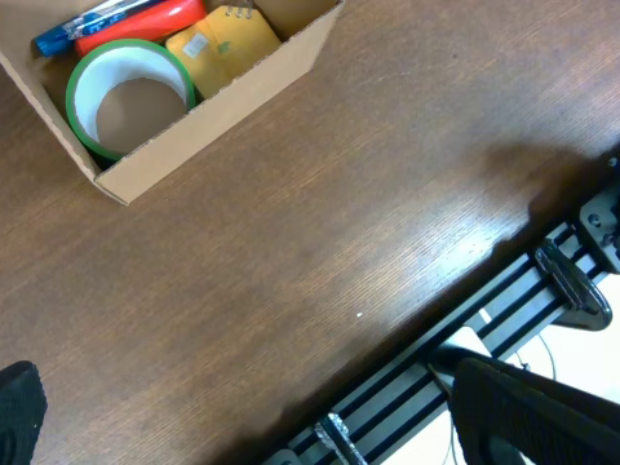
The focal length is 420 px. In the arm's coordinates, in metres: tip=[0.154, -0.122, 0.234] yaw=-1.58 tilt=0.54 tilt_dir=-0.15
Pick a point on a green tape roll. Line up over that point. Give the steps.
Green tape roll: pixel (124, 60)
Where the gripper would land: (226, 296)
Gap right in the picture ≈ -0.080 m
Gap up in the picture ≈ 0.178 m
Picture right, in the arm's axes = (cos(yaw), sin(yaw)) = (cos(-1.58), sin(-1.58)) = (-0.009, -1.000)
Picture up, in the arm's axes = (-sin(yaw), cos(yaw)) = (1.000, -0.009)
Move = gap right × picture right + gap up × picture up = -0.080 × (-0.009, -1.000) + 0.178 × (1.000, -0.009) = (0.179, 0.078) m
Target = tip + move = (0.154, -0.122) + (0.179, 0.078) = (0.333, -0.044) m
Distance to move = √(0.179² + 0.078²) = 0.195 m
Lined up before moving (within 0.02 m)? 0.195 ≥ 0.02, so no
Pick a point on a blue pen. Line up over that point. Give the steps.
Blue pen: pixel (54, 40)
Where the gripper would land: (226, 296)
Gap right in the picture ≈ -0.130 m
Gap up in the picture ≈ 0.189 m
Picture right, in the arm's axes = (cos(yaw), sin(yaw)) = (cos(-1.58), sin(-1.58)) = (-0.009, -1.000)
Picture up, in the arm's axes = (-sin(yaw), cos(yaw)) = (1.000, -0.009)
Move = gap right × picture right + gap up × picture up = -0.130 × (-0.009, -1.000) + 0.189 × (1.000, -0.009) = (0.190, 0.128) m
Target = tip + move = (0.154, -0.122) + (0.190, 0.128) = (0.344, 0.006) m
Distance to move = √(0.190² + 0.128²) = 0.229 m
Lined up before moving (within 0.02 m)? 0.229 ≥ 0.02, so no
